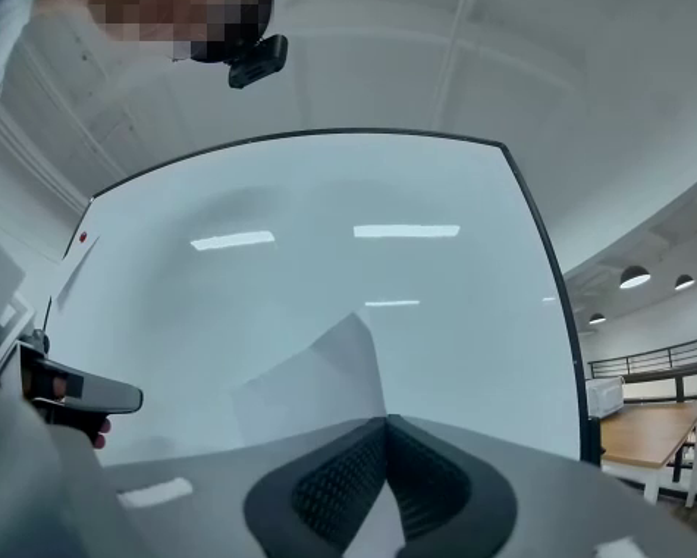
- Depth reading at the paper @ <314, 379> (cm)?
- Estimated at 23.1 centimetres.
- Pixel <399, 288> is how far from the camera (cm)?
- Around 27.4 centimetres.
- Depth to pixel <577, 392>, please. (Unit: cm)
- Close to 18.3 centimetres.
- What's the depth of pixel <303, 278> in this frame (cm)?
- Estimated at 29.2 centimetres.
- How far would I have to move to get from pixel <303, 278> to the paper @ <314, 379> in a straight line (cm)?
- Estimated: 12.8 centimetres.
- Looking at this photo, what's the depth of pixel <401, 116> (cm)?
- Maybe 203.9 centimetres.
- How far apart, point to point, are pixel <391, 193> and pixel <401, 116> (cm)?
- That's roughly 235.1 centimetres.
